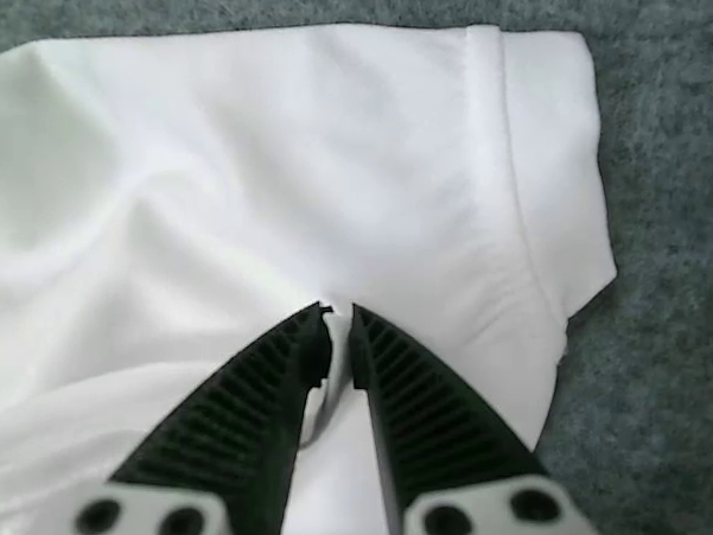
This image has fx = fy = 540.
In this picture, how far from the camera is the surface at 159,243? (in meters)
About 0.155 meters.
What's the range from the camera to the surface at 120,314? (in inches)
About 6.1 inches.
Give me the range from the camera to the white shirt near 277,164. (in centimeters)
About 15.3 centimeters.
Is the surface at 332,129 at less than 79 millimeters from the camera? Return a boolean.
False
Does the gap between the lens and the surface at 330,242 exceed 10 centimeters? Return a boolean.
True
